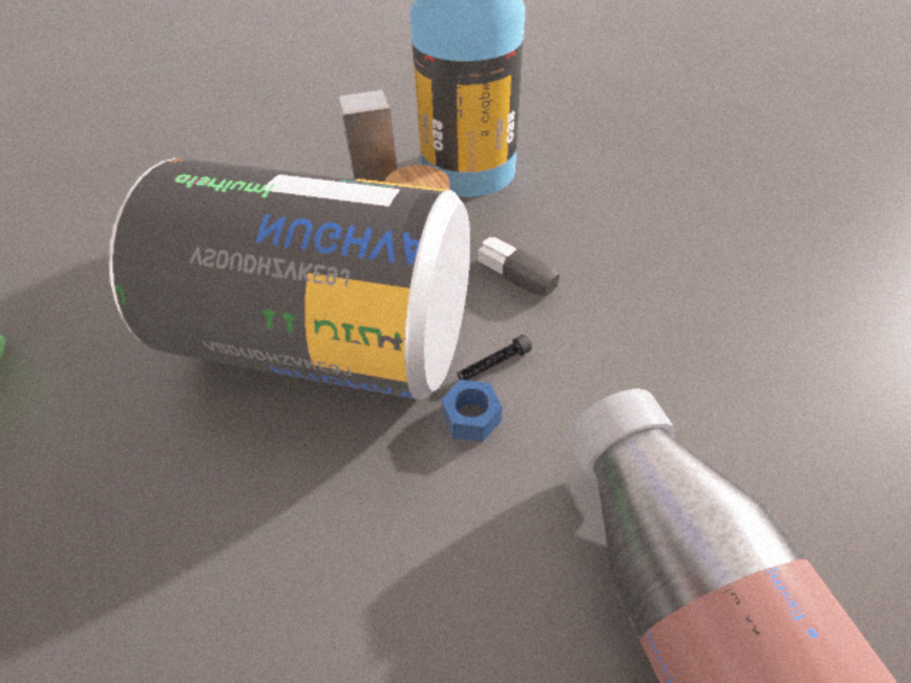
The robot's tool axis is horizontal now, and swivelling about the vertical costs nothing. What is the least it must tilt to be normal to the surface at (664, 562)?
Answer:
~47 deg.
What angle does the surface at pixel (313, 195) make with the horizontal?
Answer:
~1 deg.
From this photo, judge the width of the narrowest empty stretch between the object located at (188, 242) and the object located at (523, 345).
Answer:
~0.4 cm.
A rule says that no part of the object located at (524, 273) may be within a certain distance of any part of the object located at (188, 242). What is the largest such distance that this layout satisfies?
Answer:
~2.6 cm.
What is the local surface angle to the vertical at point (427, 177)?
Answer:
~90 deg.
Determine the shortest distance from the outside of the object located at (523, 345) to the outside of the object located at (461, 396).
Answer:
~0.4 cm.
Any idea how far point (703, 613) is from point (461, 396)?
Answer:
~10.8 cm.
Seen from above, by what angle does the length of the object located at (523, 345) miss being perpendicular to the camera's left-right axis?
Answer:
~59 deg.
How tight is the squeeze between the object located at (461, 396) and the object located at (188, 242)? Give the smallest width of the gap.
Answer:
~0.4 cm.
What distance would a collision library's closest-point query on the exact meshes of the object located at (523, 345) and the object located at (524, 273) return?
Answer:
~2.7 cm.
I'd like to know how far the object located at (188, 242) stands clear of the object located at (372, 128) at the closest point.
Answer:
~5.4 cm.
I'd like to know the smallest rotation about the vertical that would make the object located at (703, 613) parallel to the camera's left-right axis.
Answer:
~72 deg.
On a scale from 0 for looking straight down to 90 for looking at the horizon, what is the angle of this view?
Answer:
~41 deg.
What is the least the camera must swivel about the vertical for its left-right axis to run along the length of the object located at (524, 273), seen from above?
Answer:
~41 deg.
